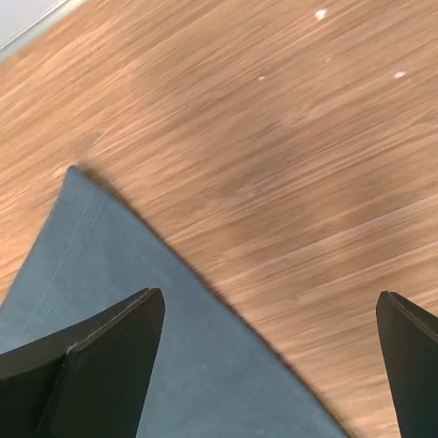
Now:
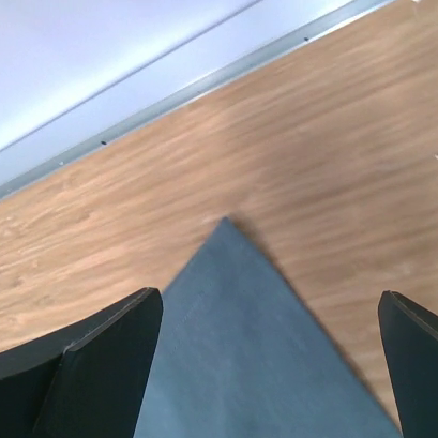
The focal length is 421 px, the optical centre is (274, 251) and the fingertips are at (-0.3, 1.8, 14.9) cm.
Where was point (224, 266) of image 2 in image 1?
[81, 216]
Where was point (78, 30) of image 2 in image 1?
out of view
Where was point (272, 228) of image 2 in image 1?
[121, 171]
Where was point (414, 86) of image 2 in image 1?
[231, 8]
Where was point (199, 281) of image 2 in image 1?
[61, 235]
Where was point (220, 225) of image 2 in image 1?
[71, 176]
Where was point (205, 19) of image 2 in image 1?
out of view
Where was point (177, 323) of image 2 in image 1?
[48, 281]
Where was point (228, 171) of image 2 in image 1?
[70, 119]
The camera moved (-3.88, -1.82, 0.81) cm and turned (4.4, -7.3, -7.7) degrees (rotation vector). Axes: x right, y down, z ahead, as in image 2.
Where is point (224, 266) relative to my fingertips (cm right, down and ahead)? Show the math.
Match in image 1: (81, 216)
Lens distortion: small
Corrected for the turn = (81, 216) rotated by (-4.4, 7.3, 7.7) degrees = (147, 229)
Parallax in x = 147 − 224 = -77 px
Pixels from centre = 147 − 274 = -127 px
Depth = (focal length × move right − pixels from centre × move ahead) / parallax = (421 × (-3.88) − (-127) × 0.81) / (-77) = (-1633.48 − (-102.87)) / (-77) = -1530.61 / (-77) = 19.9 cm
Right of the camera = (x − centre x) × depth / focal length = (224 − 274) × 19.9 / 421 = -2.4 cm
Down from the camera = (y − centre y) × depth / focal length = (266 − 251) × 19.9 / 421 = 0.7 cm
From the fingertips = (right, down, depth) − fingertips = (-2.4, 0.7, 19.9) − (-0.3, 1.8, 14.9) = (-2.1, -1.1, 5.0) cm
Between the fingers? no
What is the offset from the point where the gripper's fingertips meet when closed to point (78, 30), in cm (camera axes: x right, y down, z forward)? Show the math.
Match in image 1: out of view, so can't triangulate
Depth by eye ≈ 21.3 cm
Right of the camera ≈ -10.1 cm
Down from the camera ≈ -11.3 cm
From the fingertips = (right, down, depth) − fingertips = (-10.1, -11.3, 21.3) − (-0.3, 1.8, 14.9) = (-9.8, -13.1, 6.4) cm
Between the fingers? no
